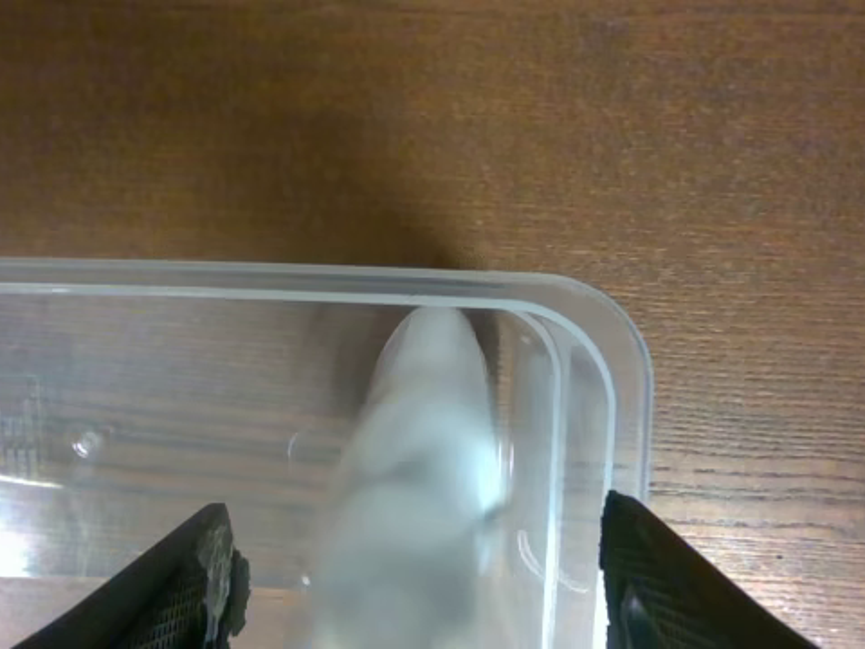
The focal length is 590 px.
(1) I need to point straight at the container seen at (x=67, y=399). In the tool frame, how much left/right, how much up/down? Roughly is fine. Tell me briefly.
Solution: You'd move 12 cm left and 4 cm down.
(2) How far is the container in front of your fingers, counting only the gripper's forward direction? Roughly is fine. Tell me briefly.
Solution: About 11 cm along the axis.
